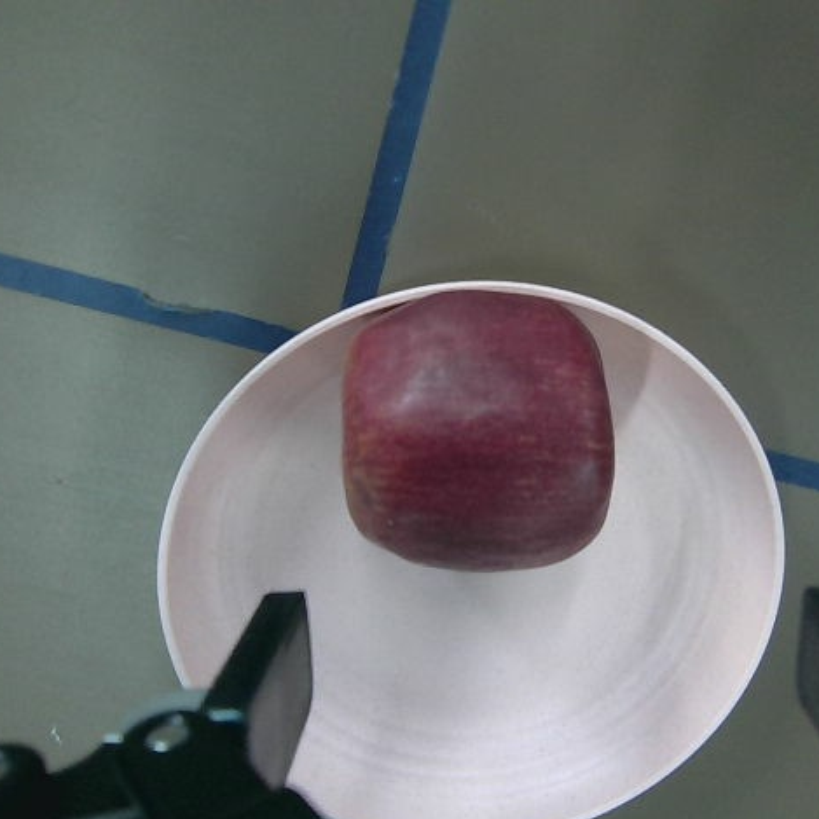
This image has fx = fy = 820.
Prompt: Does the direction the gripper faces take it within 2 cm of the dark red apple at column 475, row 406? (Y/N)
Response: N

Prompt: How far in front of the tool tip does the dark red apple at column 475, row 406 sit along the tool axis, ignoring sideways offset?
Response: Looks like 1.4 in.

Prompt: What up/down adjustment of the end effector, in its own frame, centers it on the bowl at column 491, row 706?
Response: Go 3.7 in down.

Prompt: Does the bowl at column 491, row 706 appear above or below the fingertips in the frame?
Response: The bowl at column 491, row 706 appears below the fingertips in the frame.

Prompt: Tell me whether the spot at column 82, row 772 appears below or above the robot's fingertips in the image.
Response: The spot at column 82, row 772 appears below the robot's fingertips in the image.

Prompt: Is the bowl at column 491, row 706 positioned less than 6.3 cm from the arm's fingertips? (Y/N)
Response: N

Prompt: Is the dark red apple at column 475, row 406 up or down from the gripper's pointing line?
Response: Shift up.

